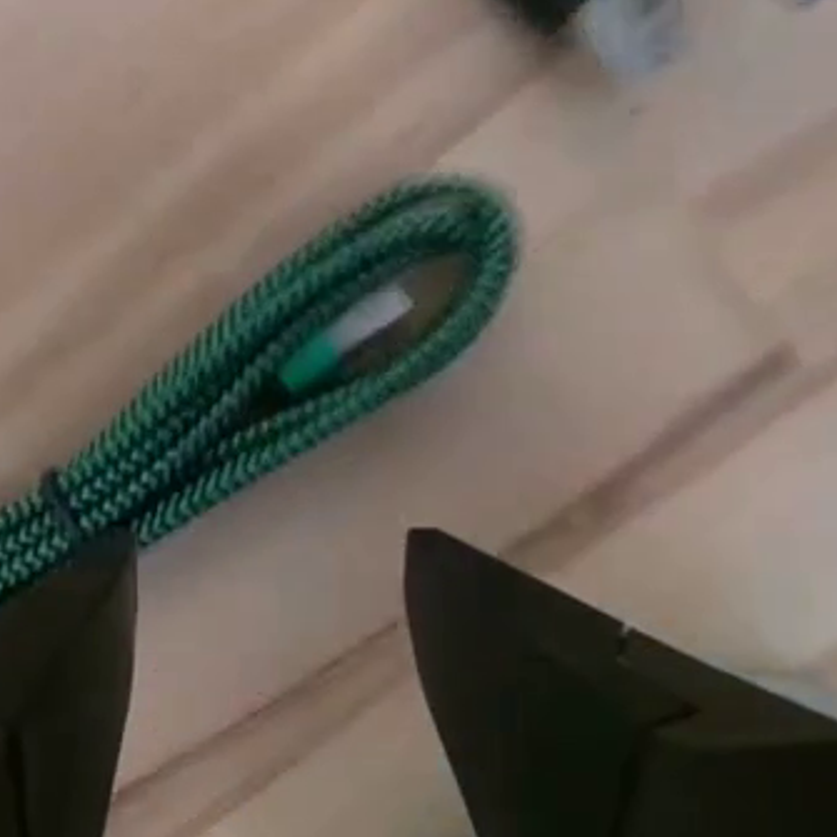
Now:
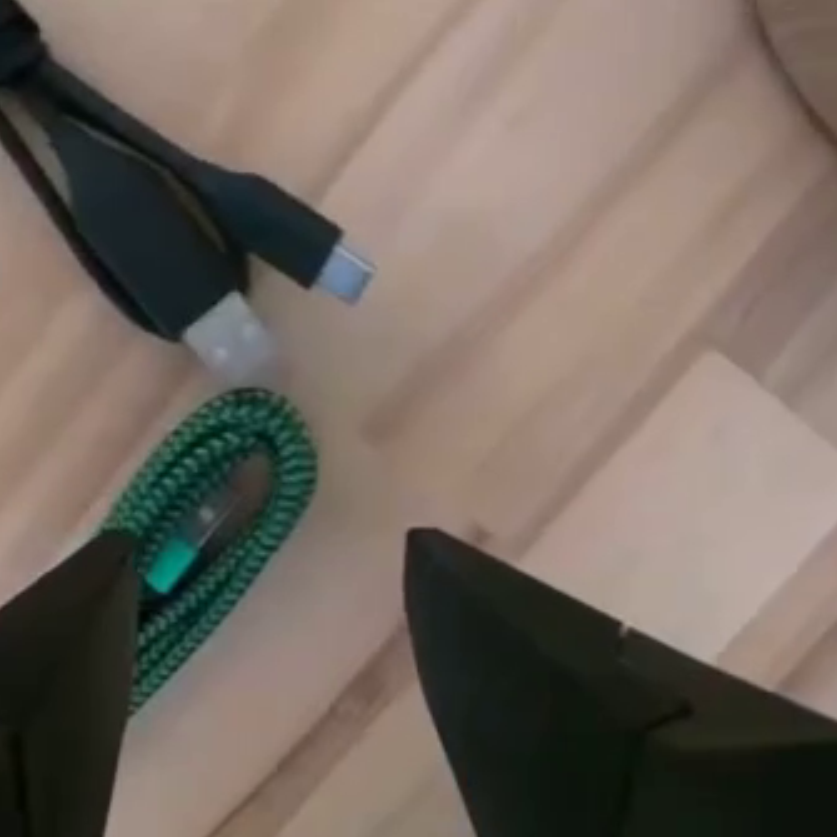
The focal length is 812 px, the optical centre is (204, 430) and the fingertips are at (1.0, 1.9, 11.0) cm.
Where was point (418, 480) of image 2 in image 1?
[734, 273]
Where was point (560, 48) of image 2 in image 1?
out of view
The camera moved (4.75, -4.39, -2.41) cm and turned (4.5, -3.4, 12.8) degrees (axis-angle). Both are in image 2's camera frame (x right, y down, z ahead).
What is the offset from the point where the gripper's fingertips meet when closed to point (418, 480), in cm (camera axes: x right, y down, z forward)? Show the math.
Same point in image 1: (734, 273)
Lens distortion: small
Without the rotation = (734, 273) rotated by (-4.5, 3.4, -12.8) degrees = (752, 212)
Disparity in x = 752 - 418 = 334 px
Pixels from centre = 752 - 204 = 548 px
Depth = (focal length × move right - pixels from centre × move ahead) / disparity = (812 × 4.75 - 548 × (-2.41)) / 334 = (3857 - (-1320.68)) / 334 = 5177.68 / 334 = 15.5 cm
Right of the camera = (x - centre x) × depth / focal length = (418 - 204) × 15.5 / 812 = 4.1 cm
Down from the camera = (y - centre y) × depth / focal length = (480 - 430) × 15.5 / 812 = 1.0 cm
From the fingertips = (right, down, depth) - fingertips = (4.1, 1.0, 15.5) - (1.0, 1.9, 11.0) = (3.1, -0.9, 4.5) cm
Between the fingers? no
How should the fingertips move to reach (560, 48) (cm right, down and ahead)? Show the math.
Same point in image 1: out of view, so can't triangulate
Depth by eye ≈ 13.9 cm
Right of the camera = (x - centre x) × depth / focal length = (560 - 204) × 13.9 / 812 = 6.1 cm
Down from the camera = (y - centre y) × depth / focal length = (48 - 430) × 13.9 / 812 = -6.5 cm
From the fingertips = (right, down, depth) - fingertips = (6.1, -6.5, 13.9) - (1.0, 1.9, 11.0) = (5.1, -8.4, 2.9) cm
Between the fingers? no
